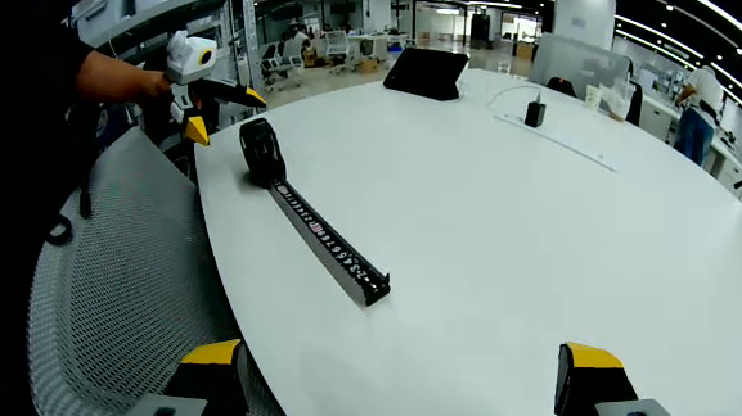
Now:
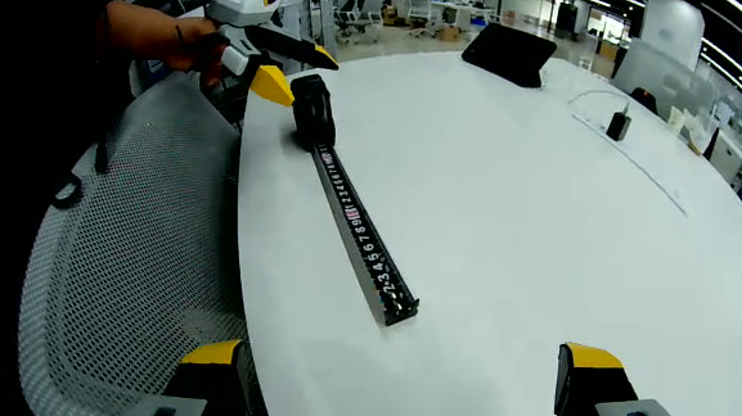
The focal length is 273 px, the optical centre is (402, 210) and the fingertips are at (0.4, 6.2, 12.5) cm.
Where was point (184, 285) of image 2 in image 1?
[176, 308]
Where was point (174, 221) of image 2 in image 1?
[155, 257]
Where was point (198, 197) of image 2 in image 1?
[171, 238]
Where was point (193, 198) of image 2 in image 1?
[167, 239]
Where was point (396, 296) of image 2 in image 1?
[369, 279]
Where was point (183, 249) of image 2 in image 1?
[167, 278]
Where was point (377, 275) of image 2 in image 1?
[349, 267]
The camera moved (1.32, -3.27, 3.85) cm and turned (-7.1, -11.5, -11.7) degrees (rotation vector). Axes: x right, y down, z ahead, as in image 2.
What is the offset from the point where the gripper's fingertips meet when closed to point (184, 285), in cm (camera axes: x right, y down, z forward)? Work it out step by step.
In image 1: (176, 308)
Lens distortion: too large to triangulate
Estimated depth ≈ 16.4 cm
Right of the camera ≈ -17.9 cm
Down from the camera ≈ 6.1 cm
From the fingertips = (right, down, depth) − fingertips = (-17.9, 6.1, 16.4) − (0.4, 6.2, 12.5) = (-18.3, -0.1, 3.9) cm
If I closed now, would that point be between the fingertips? no
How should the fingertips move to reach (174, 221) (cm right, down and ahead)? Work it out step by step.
In image 1: (155, 257)
Lens distortion: too large to triangulate
Estimated depth ≈ 18.8 cm
Right of the camera ≈ -21.3 cm
Down from the camera ≈ 1.0 cm
From the fingertips = (right, down, depth) − fingertips = (-21.3, 1.0, 18.8) − (0.4, 6.2, 12.5) = (-21.7, -5.2, 6.3) cm
If I closed now, would that point be between the fingertips? no
